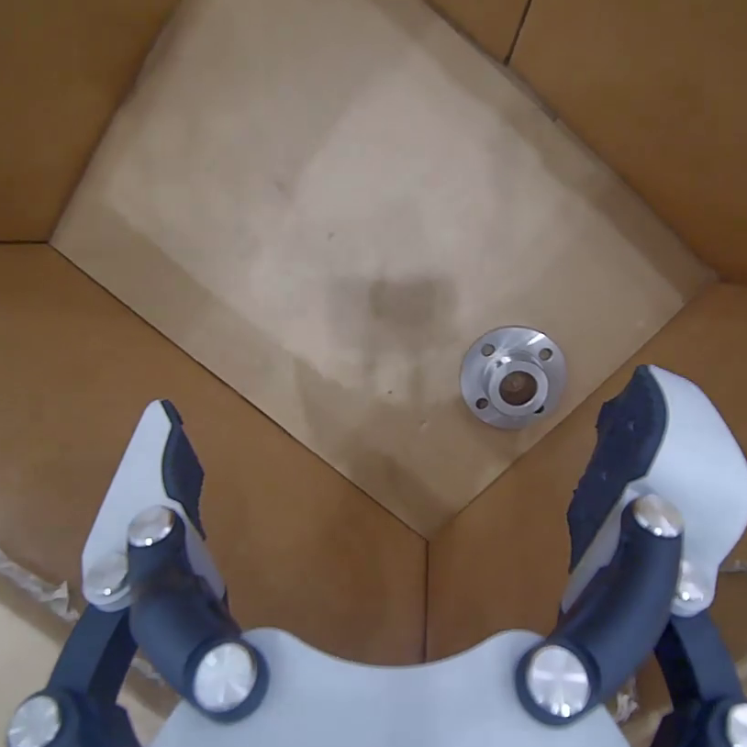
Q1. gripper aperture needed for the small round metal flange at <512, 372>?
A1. 5.7 centimeters

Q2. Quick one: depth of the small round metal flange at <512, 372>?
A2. 23.5 centimeters

